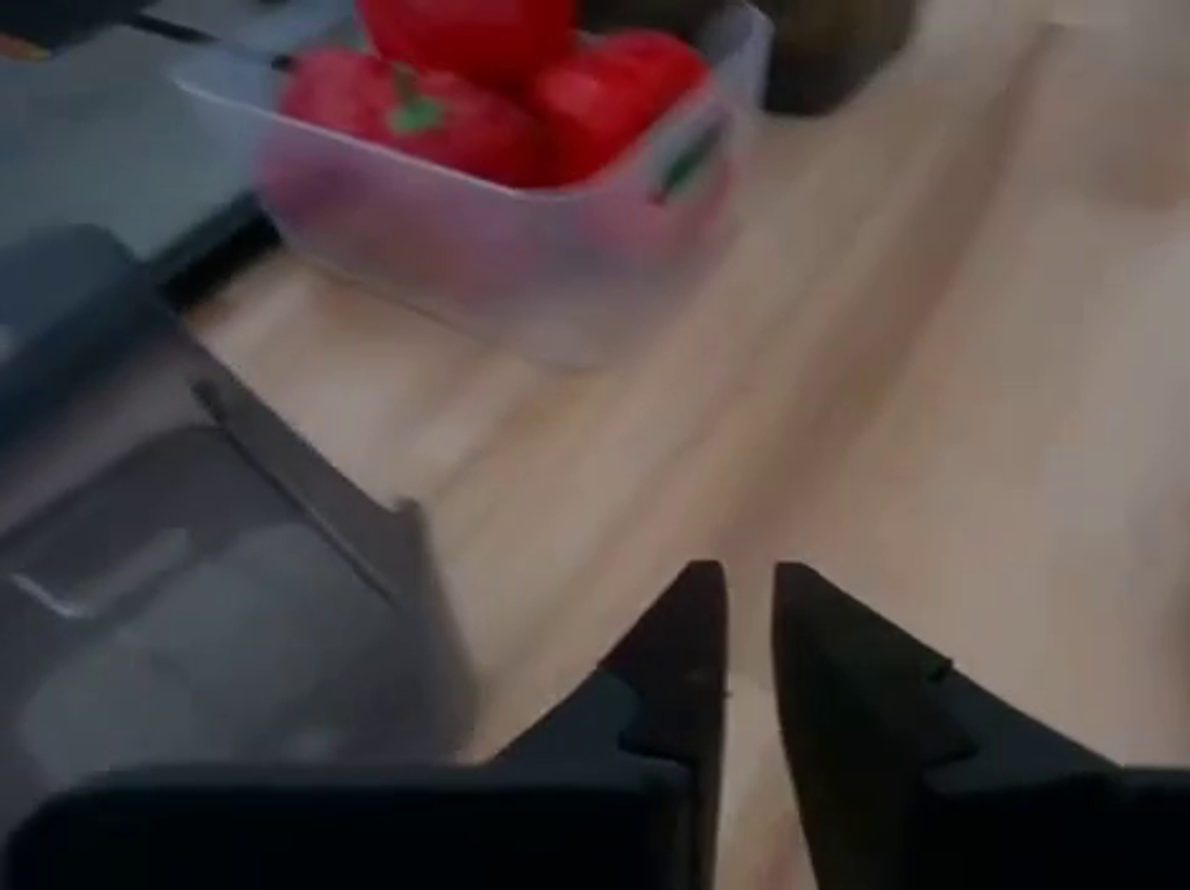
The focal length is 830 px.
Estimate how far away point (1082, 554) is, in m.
0.245
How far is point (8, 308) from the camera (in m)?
0.241
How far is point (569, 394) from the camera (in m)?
0.299
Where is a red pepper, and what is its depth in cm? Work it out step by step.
Pixel: (493, 49)
Opposite edges: (374, 45), (572, 45)
Apparent size = 572 - 374 = 198 px
Physical size ≈ 7.3 cm
Depth = focal length × physical size / apparent size = 830 × 7.3 / 198 = 30.6 cm
